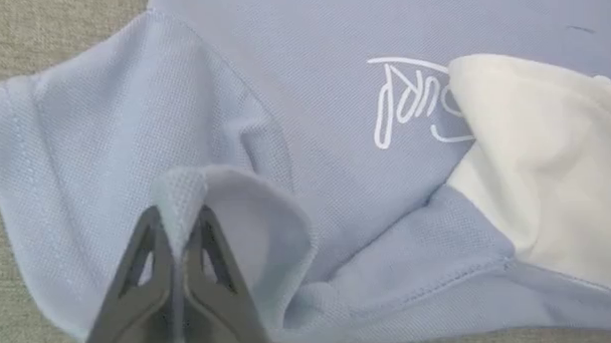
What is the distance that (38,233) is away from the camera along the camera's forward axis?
13.1 cm

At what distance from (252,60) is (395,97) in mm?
60

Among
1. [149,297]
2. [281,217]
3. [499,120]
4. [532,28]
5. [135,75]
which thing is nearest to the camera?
[149,297]

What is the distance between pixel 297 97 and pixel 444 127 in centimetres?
6.2

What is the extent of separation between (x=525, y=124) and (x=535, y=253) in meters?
0.048

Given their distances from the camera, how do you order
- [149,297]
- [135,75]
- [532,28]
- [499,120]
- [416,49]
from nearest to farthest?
[149,297]
[135,75]
[499,120]
[416,49]
[532,28]

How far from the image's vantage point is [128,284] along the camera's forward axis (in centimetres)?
7.8

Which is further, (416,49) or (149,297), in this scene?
(416,49)

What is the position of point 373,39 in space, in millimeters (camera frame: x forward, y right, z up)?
(210, 27, 54)

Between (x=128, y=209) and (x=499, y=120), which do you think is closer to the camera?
(x=128, y=209)

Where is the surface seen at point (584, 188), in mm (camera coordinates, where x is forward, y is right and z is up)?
(213, 103, -6)

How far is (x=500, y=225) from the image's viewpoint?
18.9cm

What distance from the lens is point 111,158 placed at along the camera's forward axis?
5.47 inches

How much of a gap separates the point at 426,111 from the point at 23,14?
15.4cm

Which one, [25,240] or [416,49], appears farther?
[416,49]

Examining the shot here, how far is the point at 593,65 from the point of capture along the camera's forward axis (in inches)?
10.94

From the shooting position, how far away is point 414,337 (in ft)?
0.610

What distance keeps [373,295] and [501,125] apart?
7.7cm

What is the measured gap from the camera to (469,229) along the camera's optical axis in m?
0.187

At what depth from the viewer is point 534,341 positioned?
0.768 ft

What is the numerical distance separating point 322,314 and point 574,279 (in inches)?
4.80

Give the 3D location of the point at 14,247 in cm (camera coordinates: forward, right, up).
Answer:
(13.0, -8.3, -2.2)

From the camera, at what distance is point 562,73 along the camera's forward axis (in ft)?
0.668
